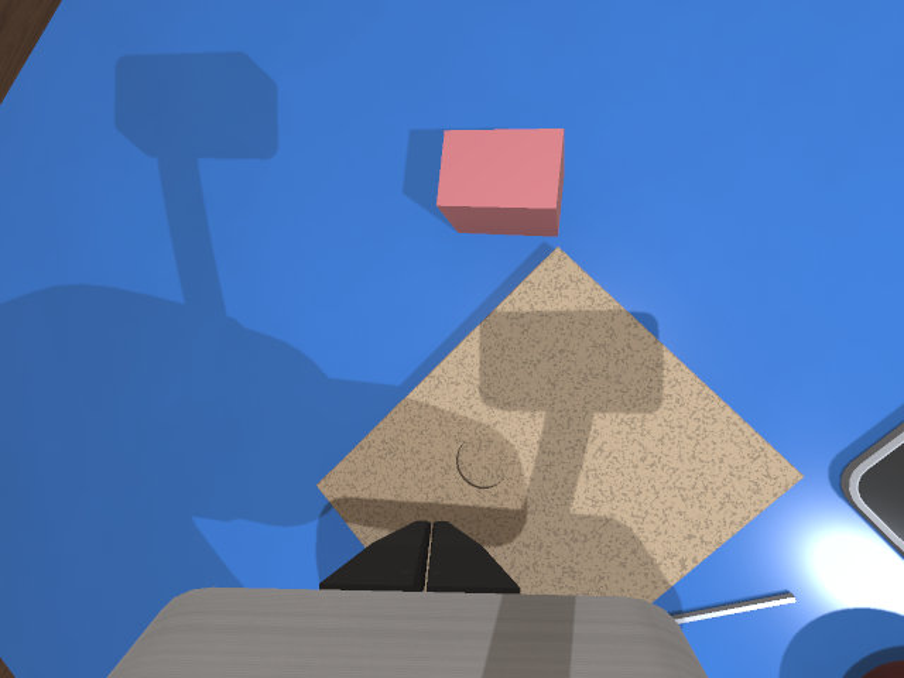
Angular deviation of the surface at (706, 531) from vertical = 90°
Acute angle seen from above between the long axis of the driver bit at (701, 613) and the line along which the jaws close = 18°
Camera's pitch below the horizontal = 76°
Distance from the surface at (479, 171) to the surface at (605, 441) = 11.4cm
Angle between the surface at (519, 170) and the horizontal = 0°
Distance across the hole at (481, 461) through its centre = 2.2cm
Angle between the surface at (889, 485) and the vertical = 90°
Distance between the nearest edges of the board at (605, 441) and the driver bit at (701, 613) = 0.7cm
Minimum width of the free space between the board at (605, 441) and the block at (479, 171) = 0.6cm
